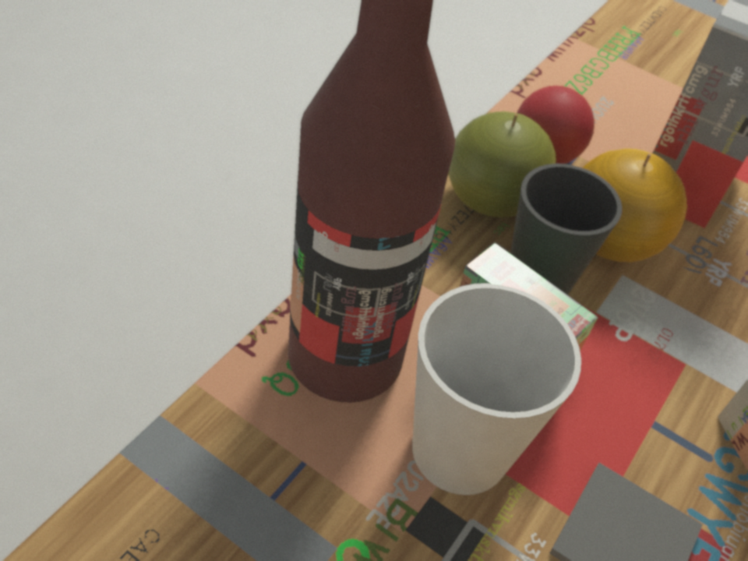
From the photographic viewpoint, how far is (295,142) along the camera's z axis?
161.4 centimetres

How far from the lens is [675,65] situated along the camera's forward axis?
2.665 ft

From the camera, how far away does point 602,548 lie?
0.468 metres

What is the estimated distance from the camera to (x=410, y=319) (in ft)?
1.597

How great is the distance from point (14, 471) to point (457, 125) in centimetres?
105.2

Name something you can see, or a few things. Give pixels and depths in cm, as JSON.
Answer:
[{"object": "tile", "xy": [623, 524], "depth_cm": 47.9}]

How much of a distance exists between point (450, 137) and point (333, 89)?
0.062 meters

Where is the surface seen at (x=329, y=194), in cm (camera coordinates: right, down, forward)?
(-2.1, -4.1, 39.4)

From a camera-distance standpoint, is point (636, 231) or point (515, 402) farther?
point (636, 231)

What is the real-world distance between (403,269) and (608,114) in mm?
396

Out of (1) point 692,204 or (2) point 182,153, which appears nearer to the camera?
(1) point 692,204

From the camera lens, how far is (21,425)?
116.1cm

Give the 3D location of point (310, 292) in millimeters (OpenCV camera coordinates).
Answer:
(-35, 7, 455)

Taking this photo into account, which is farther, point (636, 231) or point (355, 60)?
point (636, 231)

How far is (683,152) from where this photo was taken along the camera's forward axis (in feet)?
2.065

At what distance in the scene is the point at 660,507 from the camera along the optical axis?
48.9 cm

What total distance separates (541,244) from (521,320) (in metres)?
0.095

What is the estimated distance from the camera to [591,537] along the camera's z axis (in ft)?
1.549
